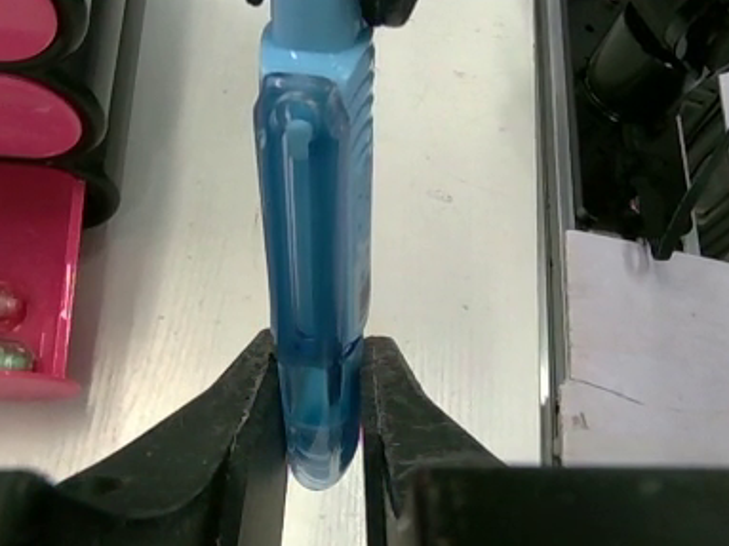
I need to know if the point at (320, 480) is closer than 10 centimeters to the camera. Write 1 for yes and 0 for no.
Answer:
0
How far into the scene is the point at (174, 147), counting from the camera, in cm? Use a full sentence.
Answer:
Seen from the camera, the point at (174, 147) lies at a depth of 40.1 centimeters.
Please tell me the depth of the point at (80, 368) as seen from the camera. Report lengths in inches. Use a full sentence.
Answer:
The camera sees the point at (80, 368) at a depth of 13.4 inches.
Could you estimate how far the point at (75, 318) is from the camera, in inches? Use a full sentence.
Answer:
The point at (75, 318) lies at roughly 13.7 inches from the camera.
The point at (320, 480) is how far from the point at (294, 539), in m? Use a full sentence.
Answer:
Taking depth into account, the point at (294, 539) and the point at (320, 480) are 0.208 meters apart.
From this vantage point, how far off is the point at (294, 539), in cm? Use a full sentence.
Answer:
The distance from the camera to the point at (294, 539) is 32.5 centimeters.
